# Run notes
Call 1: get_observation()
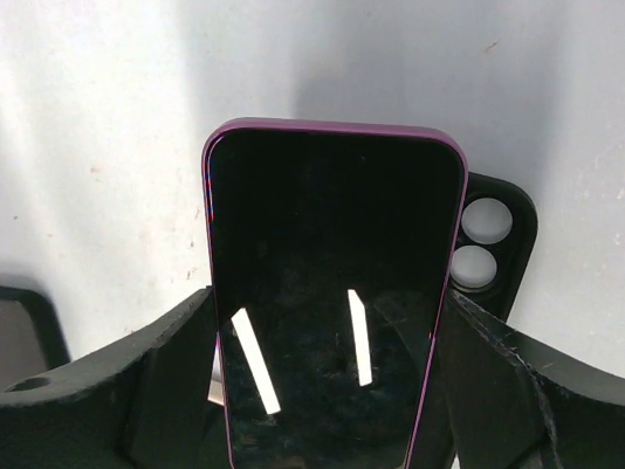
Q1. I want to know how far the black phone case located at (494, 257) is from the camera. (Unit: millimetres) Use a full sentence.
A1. The depth of the black phone case located at (494, 257) is 149 mm.

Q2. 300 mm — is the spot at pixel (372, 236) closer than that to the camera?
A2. yes

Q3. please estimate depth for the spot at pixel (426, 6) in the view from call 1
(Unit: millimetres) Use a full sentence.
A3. The photo places the spot at pixel (426, 6) in the view from call 1 at a depth of 143 mm.

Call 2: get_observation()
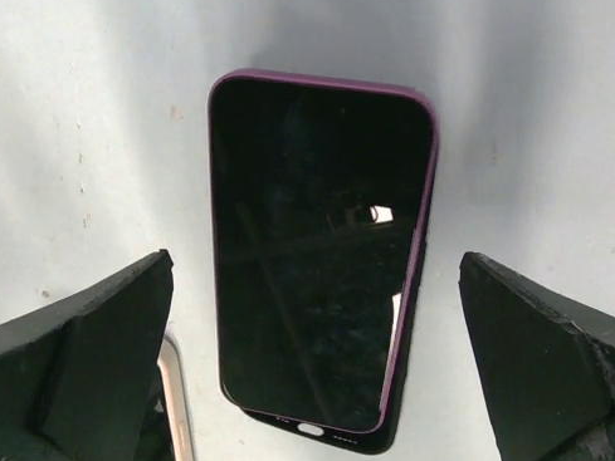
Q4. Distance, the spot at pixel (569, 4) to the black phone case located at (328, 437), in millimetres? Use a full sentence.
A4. The estimated distance from the black phone case located at (328, 437) to the spot at pixel (569, 4) is 188 mm.

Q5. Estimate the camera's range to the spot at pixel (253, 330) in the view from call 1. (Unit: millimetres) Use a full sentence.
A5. The spot at pixel (253, 330) in the view from call 1 has a depth from the camera of 147 mm.

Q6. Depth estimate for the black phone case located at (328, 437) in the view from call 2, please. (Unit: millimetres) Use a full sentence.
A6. Relative to the camera, the black phone case located at (328, 437) in the view from call 2 sits at a depth of 218 mm.

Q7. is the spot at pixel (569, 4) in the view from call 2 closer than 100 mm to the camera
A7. no

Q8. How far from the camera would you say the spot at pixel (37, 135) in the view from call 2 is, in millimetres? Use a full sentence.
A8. The spot at pixel (37, 135) in the view from call 2 appears at a camera distance of 216 mm.

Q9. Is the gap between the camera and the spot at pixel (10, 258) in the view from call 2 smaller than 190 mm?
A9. no

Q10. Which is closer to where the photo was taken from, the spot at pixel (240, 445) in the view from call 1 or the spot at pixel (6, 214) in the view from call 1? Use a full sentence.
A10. The nearer to the camera, of the spot at pixel (240, 445) in the view from call 1 and the spot at pixel (6, 214) in the view from call 1, is the spot at pixel (240, 445) in the view from call 1.

